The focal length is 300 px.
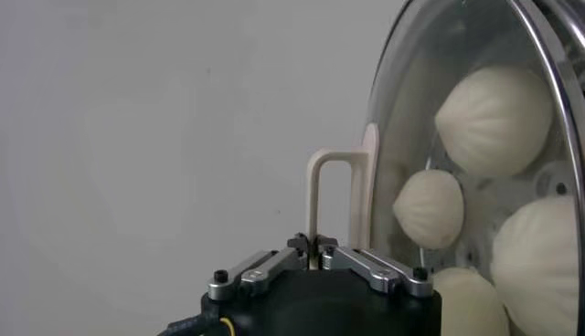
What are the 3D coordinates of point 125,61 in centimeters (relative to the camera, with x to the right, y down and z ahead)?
(-28.1, -18.7, 50.4)

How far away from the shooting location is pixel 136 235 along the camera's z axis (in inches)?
20.89

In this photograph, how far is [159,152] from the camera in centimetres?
51.7

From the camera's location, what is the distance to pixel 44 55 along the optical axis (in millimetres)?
505

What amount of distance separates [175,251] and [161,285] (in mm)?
69

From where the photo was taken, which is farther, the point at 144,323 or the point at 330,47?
the point at 144,323

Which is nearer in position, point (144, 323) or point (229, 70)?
point (229, 70)

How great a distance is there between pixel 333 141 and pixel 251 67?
7.23 inches

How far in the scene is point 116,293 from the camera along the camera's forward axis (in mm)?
540

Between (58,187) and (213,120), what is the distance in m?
0.302

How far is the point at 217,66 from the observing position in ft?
1.645

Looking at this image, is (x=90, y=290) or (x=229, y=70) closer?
(x=229, y=70)

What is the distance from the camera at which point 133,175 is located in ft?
1.710

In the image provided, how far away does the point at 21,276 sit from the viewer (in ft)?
1.767

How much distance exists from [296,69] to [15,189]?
1.754 feet

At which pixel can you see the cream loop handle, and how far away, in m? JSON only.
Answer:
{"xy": [327, 205], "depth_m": 0.525}

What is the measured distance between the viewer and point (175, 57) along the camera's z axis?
1.646 feet

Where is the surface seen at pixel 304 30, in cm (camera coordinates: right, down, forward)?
(2.0, -23.5, 49.6)
